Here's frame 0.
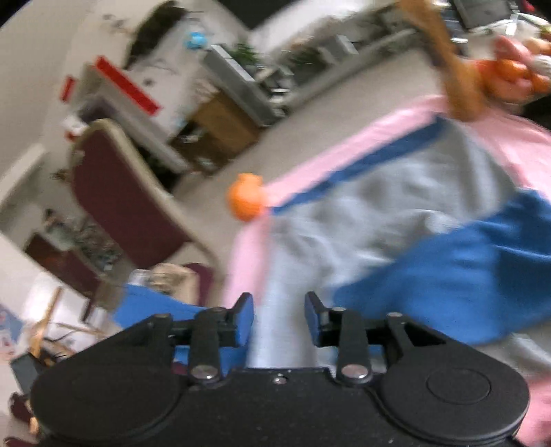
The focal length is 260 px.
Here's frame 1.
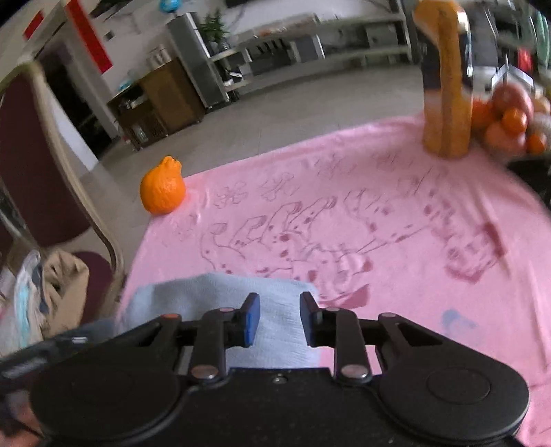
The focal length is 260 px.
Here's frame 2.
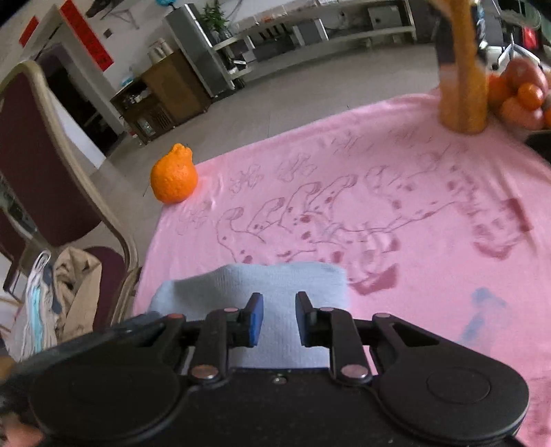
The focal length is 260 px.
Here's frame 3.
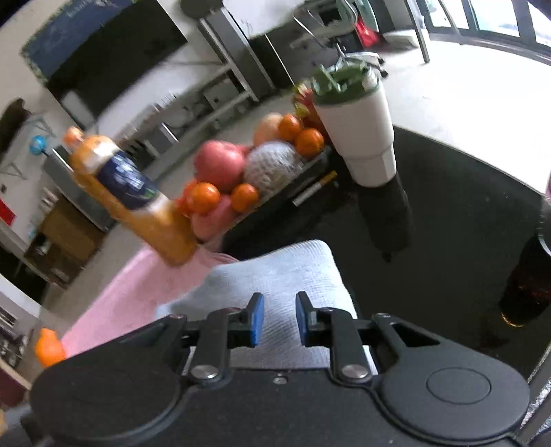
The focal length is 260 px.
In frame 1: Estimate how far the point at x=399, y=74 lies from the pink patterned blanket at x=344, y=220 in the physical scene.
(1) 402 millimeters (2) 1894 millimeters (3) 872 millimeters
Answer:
(2)
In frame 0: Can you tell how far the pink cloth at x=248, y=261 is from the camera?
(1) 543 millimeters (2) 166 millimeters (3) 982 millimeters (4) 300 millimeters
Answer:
(1)
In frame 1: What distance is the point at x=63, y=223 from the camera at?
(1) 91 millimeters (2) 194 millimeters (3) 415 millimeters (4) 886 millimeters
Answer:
(3)
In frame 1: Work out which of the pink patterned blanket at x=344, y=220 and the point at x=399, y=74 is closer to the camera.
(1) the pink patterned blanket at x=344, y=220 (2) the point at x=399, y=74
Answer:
(1)
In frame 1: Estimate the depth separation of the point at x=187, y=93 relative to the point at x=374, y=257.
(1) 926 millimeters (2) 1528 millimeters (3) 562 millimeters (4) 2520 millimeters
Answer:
(2)
